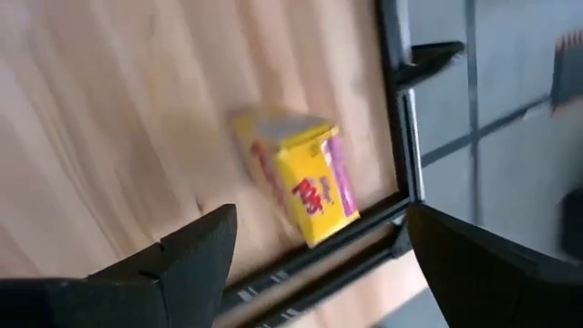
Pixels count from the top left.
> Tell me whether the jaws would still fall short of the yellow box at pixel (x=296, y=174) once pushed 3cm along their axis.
Yep
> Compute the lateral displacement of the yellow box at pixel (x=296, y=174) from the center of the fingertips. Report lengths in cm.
left by 1.1
